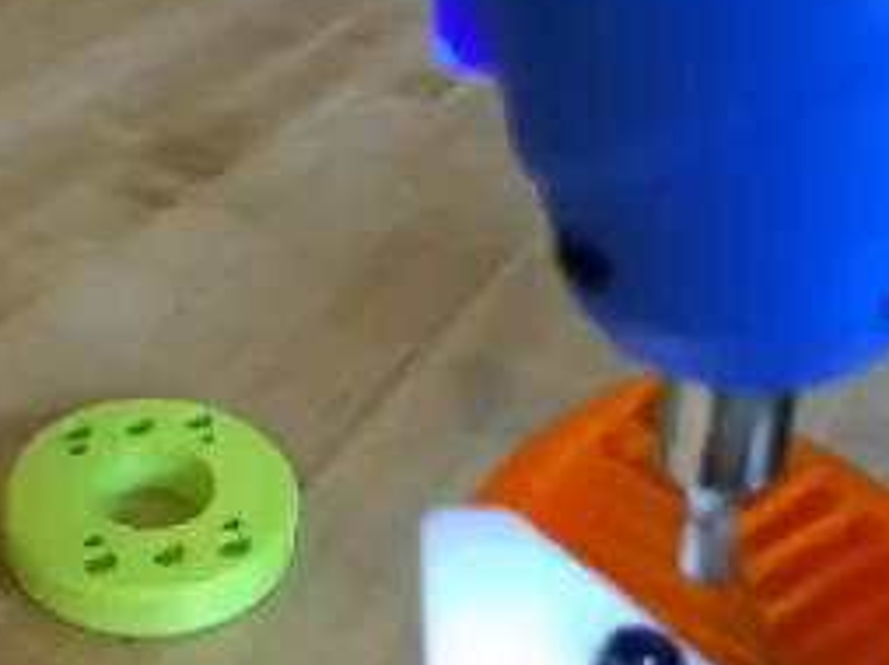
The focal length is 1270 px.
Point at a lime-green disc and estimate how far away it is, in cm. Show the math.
Position in the image: (148, 516)
Edge pixels: (1, 518), (295, 518)
Apparent span = 295 - 1 = 294 px
Real span ≈ 8.5 cm
Depth = focal length * real span / apparent span = 1270 * 8.5 / 294 = 36.7 cm
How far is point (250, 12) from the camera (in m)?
0.749
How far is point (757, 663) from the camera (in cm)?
12.7
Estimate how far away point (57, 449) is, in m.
0.393
